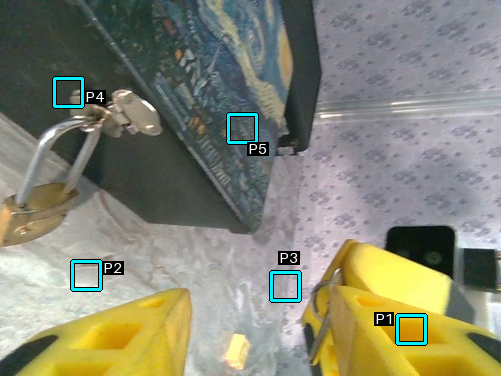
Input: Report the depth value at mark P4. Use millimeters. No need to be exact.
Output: About 112mm
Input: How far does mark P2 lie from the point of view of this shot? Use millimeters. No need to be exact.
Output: About 182mm
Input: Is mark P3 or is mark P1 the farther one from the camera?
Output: Mark P3
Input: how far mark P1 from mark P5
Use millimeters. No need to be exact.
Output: About 135mm
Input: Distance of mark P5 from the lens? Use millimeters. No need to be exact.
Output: About 179mm
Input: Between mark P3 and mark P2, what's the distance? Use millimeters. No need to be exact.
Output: About 461mm
